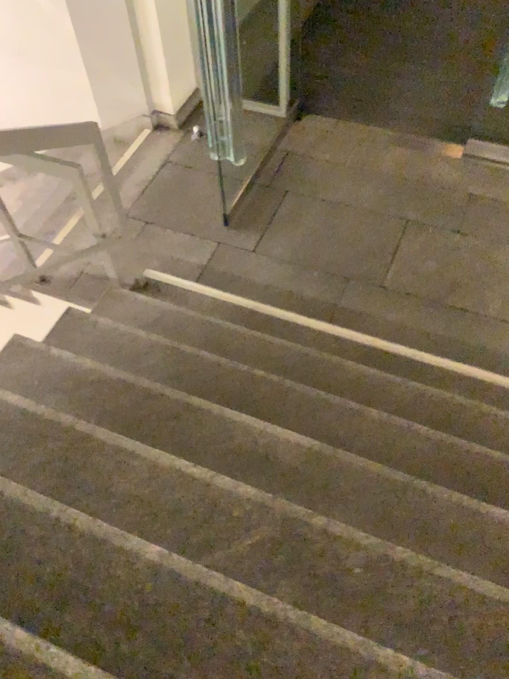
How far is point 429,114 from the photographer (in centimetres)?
411

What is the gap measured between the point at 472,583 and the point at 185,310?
1.79 meters

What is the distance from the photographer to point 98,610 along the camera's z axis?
52.6 inches

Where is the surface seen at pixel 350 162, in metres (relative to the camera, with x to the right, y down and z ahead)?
(0.65, -1.15, 3.82)

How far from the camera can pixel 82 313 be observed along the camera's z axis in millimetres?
2596

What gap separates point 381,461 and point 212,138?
2389mm

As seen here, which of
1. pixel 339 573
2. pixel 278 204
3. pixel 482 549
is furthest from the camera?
pixel 278 204

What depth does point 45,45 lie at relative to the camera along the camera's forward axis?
12.9 feet

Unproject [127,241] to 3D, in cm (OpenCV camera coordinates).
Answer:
(-75, -54, 335)

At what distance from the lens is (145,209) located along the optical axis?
11.8ft

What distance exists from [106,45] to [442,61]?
8.53ft

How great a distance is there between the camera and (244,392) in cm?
224

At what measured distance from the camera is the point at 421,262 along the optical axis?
3270mm

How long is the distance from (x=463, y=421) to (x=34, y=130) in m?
1.98

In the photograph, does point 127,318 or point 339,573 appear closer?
point 339,573

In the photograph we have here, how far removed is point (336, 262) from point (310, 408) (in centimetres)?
131

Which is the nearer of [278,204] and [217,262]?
[217,262]

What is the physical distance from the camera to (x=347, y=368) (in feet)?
8.37

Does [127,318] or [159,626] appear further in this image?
[127,318]

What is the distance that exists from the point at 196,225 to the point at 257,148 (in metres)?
0.84

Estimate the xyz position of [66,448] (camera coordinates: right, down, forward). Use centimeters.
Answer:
(-58, 36, 177)

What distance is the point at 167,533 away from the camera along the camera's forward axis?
159cm

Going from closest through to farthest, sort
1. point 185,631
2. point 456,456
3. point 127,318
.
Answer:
point 185,631, point 456,456, point 127,318
